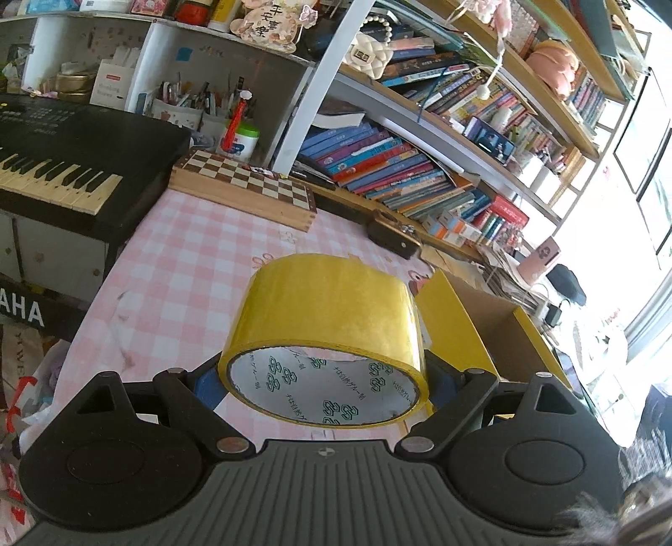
[INFO] range to the table at (189, 269): 39.0 cm
[INFO] distance from camera to the spot at (313, 516): 4.1 cm
[INFO] the spot at (167, 277) or the spot at (581, 303) farther away: The spot at (581, 303)
[INFO] distance camera to the spot at (111, 383): 7.7 cm
[INFO] distance from the table at (189, 269) to the spot at (581, 303): 184.8 cm
[INFO] lens-to-spot at (114, 380) distance: 7.9 cm
[INFO] which nearer the spot at (194, 67) or the spot at (346, 303): The spot at (346, 303)
